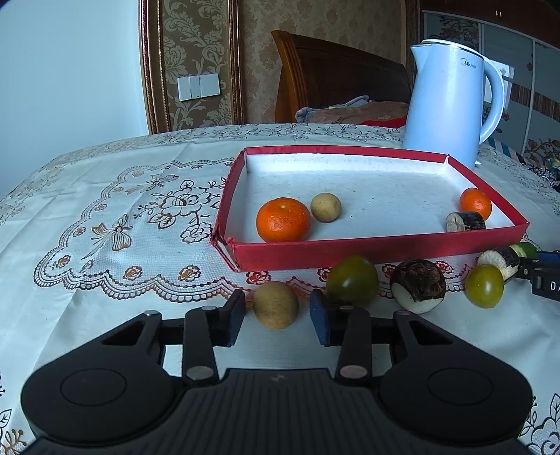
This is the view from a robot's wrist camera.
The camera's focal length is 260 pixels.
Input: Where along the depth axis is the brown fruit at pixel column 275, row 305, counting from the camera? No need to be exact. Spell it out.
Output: fourteen centimetres
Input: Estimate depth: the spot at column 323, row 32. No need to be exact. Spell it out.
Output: one hundred eighteen centimetres
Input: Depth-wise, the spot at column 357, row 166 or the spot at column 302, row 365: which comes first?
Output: the spot at column 302, row 365
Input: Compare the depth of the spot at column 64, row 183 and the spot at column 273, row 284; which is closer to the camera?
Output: the spot at column 273, row 284
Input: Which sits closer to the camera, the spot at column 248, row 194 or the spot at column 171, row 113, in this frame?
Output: the spot at column 248, row 194
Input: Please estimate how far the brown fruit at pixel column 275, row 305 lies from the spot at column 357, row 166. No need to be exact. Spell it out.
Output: twenty-six centimetres
